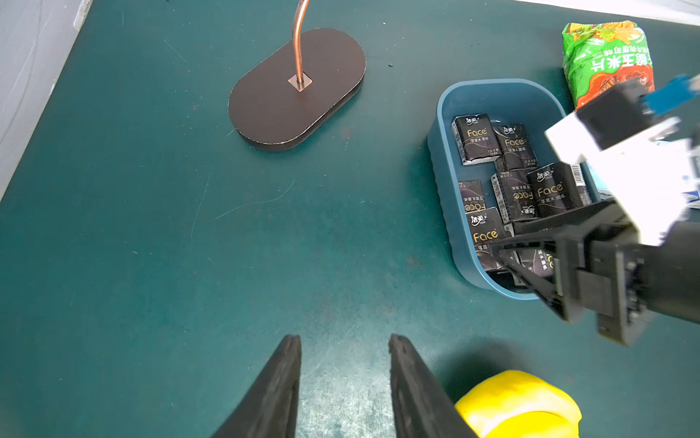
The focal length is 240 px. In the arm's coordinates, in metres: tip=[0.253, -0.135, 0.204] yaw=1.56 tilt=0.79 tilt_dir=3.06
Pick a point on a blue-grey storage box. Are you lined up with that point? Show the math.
Blue-grey storage box: at (516, 101)
Where the gripper would land, going straight down: (334, 316)
Error right in the picture ≈ 0.226 m
Error up in the picture ≈ 0.240 m
Picture right, in the arm's axes = (cos(yaw), sin(yaw)) = (cos(1.56), sin(1.56)) = (0.011, 1.000)
Picture up, in the arm's axes = (-sin(yaw), cos(yaw)) = (-1.000, 0.011)
Move = error right × picture right + error up × picture up = 0.226 × (0.011, 1.000) + 0.240 × (-1.000, 0.011) = (-0.238, 0.229) m
Target = tip + move = (0.253, -0.135) + (-0.238, 0.229) = (0.015, 0.094) m
Distance to move = √((-0.238)² + 0.229²) = 0.330 m
Lined up (within 0.02 m)? 0.330 ≥ 0.02, so no
